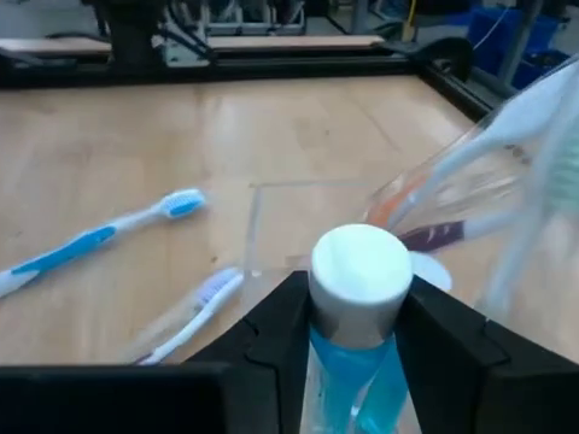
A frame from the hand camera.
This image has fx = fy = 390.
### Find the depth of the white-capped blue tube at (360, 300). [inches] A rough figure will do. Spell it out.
Three inches.

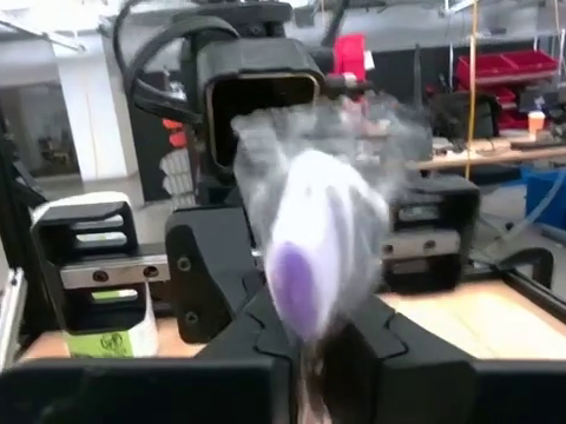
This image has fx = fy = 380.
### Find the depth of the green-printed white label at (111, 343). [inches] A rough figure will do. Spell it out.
Seventeen inches.

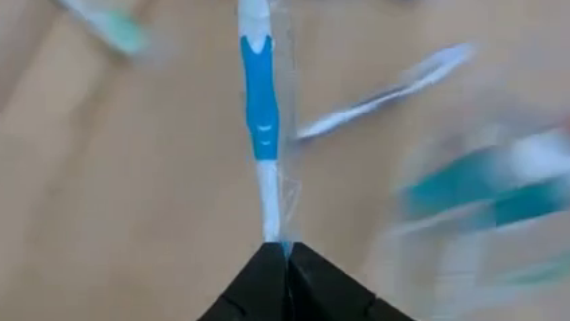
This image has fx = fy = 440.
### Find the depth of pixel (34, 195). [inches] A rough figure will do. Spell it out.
Nine inches.

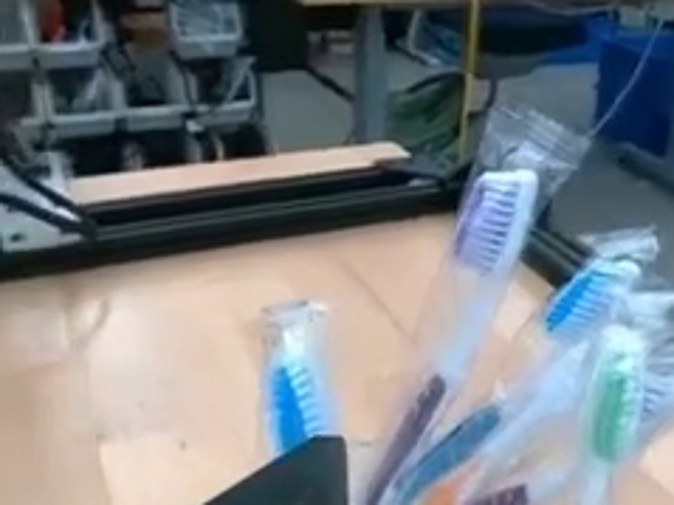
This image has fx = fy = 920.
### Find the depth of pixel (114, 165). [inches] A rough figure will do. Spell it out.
Eighty-six inches.

